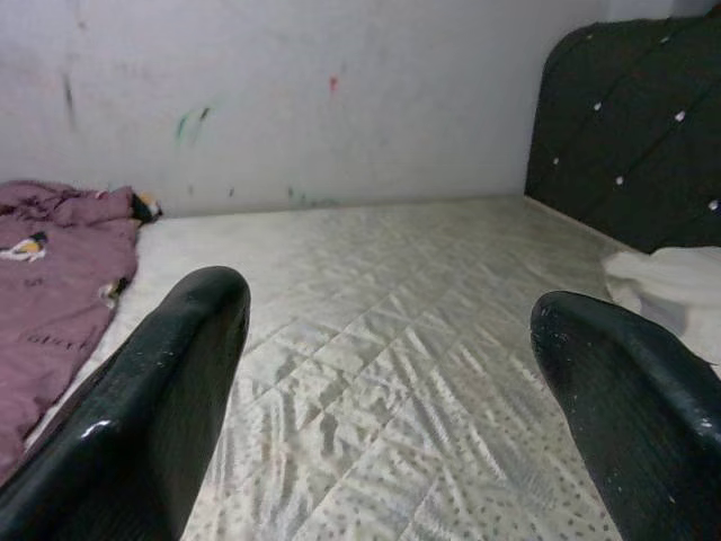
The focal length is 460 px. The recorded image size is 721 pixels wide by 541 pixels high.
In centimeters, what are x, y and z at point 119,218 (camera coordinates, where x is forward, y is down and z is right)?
(121.5, -13.7, -64.8)

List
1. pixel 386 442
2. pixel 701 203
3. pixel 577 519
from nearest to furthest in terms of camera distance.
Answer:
pixel 577 519 → pixel 386 442 → pixel 701 203

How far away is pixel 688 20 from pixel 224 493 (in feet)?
4.37

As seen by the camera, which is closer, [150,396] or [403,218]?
[150,396]

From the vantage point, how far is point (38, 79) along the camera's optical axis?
1.17 metres

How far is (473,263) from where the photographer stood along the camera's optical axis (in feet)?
3.67

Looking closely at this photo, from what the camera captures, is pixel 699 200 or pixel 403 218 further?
pixel 403 218

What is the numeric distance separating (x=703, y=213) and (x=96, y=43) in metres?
1.52

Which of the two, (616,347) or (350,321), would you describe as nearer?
(616,347)

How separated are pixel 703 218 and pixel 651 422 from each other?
3.929ft

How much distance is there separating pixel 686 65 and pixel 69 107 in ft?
4.98

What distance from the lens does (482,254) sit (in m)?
1.17

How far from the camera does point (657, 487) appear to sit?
0.215 feet

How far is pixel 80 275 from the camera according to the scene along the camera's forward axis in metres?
0.95

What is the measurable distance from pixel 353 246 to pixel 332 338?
42.3 cm

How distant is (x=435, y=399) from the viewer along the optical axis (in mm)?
675

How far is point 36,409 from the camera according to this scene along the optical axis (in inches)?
24.35

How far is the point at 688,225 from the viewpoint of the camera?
1046mm

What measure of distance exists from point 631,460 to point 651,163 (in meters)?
1.28

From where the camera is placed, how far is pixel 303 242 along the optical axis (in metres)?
1.21

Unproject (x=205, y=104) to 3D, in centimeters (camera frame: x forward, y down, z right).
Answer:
(129.1, -46.8, -44.5)

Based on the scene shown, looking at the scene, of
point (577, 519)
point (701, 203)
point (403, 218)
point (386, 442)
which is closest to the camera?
point (577, 519)

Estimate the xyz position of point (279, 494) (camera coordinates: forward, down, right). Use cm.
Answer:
(52.4, 25.8, -9.5)
